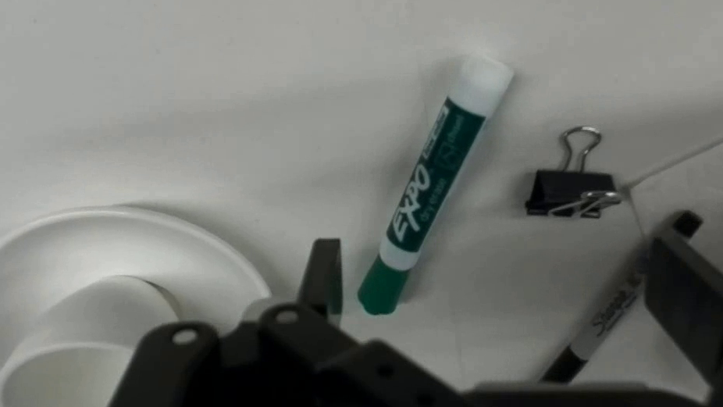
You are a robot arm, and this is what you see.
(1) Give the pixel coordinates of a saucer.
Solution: x=112, y=219
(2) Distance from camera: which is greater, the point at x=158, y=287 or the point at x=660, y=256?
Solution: The point at x=158, y=287.
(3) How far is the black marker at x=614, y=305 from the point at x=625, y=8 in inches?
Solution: 5.8 inches.
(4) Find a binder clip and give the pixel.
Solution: x=569, y=191
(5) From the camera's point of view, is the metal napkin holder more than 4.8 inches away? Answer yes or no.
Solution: Can't see any metal napkin holder.
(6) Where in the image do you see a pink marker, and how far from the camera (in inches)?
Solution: Not in the image.
